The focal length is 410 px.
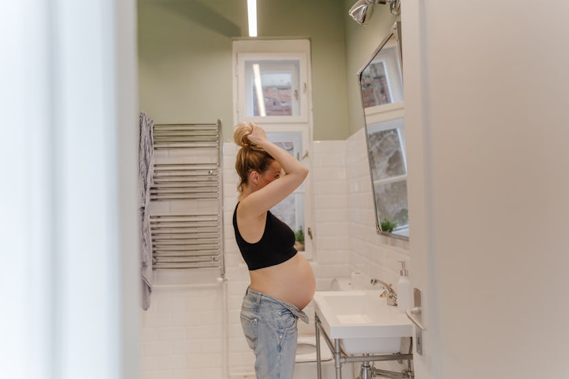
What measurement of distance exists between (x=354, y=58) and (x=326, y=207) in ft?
3.97

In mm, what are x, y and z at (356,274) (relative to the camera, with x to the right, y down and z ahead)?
(494, 578, 2773)

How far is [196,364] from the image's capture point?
329 centimetres

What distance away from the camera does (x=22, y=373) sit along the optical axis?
24cm

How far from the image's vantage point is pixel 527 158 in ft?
2.44

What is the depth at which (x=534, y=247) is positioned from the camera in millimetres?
727

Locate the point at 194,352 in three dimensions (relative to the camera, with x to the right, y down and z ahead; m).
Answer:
(-0.73, 1.32, 3.30)

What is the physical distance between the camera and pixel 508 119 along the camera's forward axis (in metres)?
0.79

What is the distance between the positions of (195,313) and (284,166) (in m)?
1.87

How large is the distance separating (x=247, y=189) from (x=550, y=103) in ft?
5.07

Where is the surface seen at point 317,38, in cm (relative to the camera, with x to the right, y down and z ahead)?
(29, -130, 350)

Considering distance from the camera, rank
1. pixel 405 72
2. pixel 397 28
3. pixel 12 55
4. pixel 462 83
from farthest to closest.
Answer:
1. pixel 397 28
2. pixel 405 72
3. pixel 462 83
4. pixel 12 55

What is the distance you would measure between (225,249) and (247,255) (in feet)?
4.57

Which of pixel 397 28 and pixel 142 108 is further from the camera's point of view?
pixel 142 108

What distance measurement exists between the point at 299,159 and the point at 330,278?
104cm

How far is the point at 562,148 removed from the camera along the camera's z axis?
659 millimetres

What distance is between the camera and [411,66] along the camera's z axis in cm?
121

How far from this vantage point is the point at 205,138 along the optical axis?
3.37m

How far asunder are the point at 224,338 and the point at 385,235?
1696mm

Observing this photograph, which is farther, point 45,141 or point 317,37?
point 317,37

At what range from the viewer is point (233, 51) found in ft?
11.4

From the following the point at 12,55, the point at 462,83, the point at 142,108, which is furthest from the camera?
the point at 142,108

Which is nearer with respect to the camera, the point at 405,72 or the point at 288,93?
the point at 405,72
